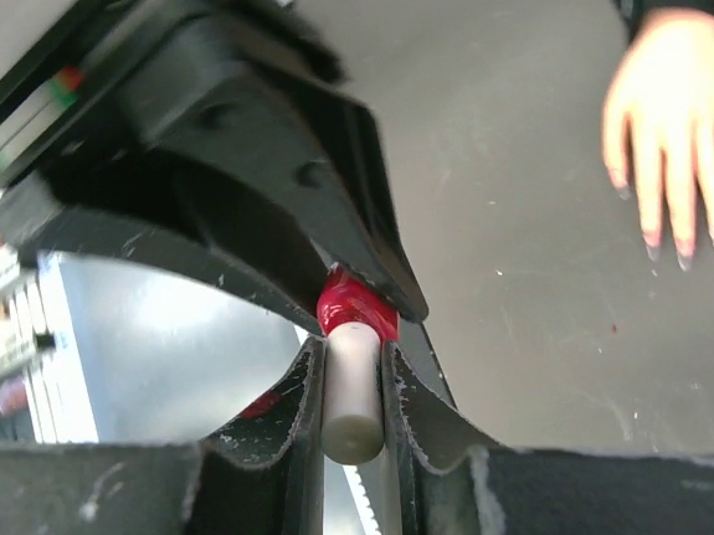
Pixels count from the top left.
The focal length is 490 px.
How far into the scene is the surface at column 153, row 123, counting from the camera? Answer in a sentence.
The surface at column 153, row 123 sits 9.0 cm from the camera.
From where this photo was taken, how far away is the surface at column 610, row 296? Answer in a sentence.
Seen from the camera, the surface at column 610, row 296 lies at a depth of 38.3 cm.
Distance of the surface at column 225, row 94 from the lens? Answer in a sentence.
From the lens, the surface at column 225, row 94 is about 8.9 cm away.
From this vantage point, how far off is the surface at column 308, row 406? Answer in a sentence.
The z-distance from the camera to the surface at column 308, row 406 is 9.3 cm.
